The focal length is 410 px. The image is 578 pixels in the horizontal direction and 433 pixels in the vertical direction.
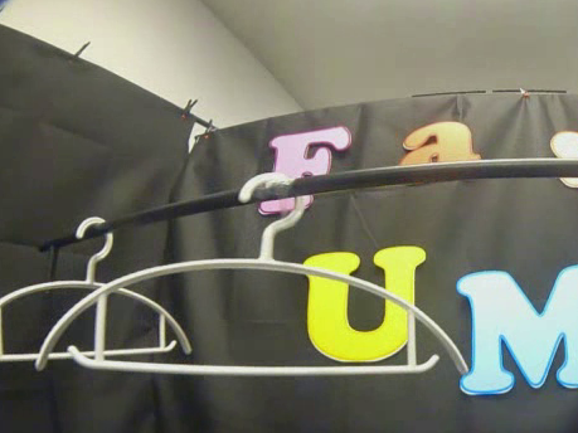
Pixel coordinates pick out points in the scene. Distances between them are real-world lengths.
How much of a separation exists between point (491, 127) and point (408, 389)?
0.848 metres

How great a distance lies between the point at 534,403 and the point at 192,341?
2.916 ft

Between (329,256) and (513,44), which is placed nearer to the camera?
(329,256)

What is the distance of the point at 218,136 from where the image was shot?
1.483 meters

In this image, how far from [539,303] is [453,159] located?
0.508 meters

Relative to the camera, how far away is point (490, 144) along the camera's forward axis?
3.327 ft

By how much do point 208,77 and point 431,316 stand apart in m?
1.935

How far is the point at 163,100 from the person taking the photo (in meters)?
1.449

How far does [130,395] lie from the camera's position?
3.078 ft

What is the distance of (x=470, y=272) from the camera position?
82.8 centimetres

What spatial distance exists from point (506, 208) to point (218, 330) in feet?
2.715

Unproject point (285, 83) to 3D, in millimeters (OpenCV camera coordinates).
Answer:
(-111, -1051, 2738)

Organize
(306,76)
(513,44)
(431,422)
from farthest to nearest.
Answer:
(306,76)
(513,44)
(431,422)

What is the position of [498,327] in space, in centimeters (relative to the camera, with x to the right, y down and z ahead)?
(43.1, 25.8, 72.5)

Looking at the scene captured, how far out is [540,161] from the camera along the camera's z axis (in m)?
0.258

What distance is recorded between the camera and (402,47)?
2.217m

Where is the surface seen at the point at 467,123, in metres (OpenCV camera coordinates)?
(0.488, -0.330, 1.088)

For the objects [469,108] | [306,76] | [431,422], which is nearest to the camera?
[431,422]

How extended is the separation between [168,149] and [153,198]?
0.765 feet

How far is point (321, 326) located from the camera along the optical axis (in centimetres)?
94.3

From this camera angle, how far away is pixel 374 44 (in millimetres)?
2256

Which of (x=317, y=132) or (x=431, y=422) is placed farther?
(x=317, y=132)

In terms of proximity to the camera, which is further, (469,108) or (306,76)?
(306,76)
